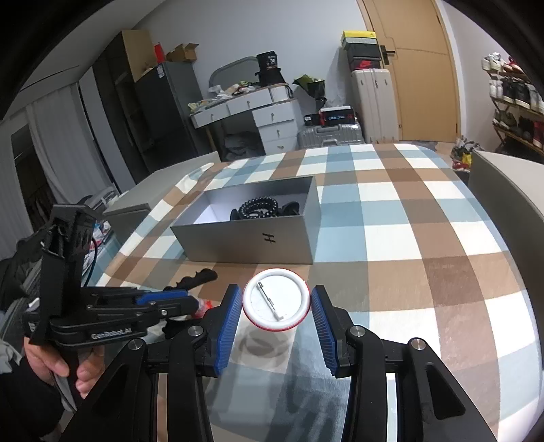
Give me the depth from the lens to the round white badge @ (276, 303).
12.1 cm

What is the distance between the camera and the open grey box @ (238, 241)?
23.6 cm

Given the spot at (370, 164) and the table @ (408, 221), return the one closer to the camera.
The table @ (408, 221)

